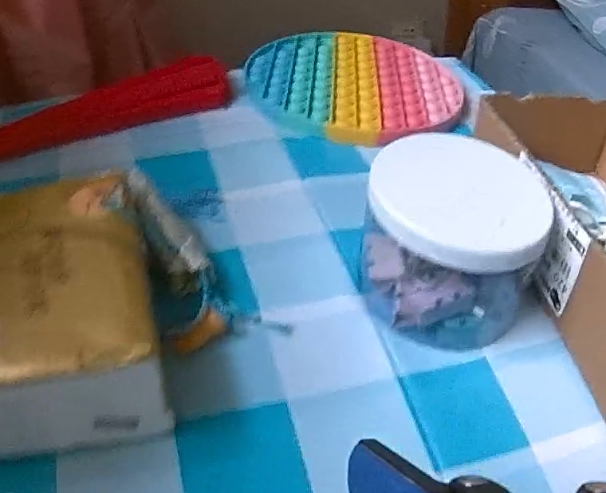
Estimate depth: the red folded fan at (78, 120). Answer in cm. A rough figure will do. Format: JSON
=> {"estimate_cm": 44}
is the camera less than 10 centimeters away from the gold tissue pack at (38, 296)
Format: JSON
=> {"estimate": false}
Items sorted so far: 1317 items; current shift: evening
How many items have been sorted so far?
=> 1317 items
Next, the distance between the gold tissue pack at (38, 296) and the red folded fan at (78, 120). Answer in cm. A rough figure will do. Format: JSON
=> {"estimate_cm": 25}
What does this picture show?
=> Several household items, including a clear jar, a colourful popping toy, a gold-topped pack and a cardboard box, sit on a blue and white checked tablecloth.
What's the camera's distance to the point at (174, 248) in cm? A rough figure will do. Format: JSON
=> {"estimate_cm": 31}
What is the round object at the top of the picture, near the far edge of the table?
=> It is a rainbow-coloured pop-it toy.
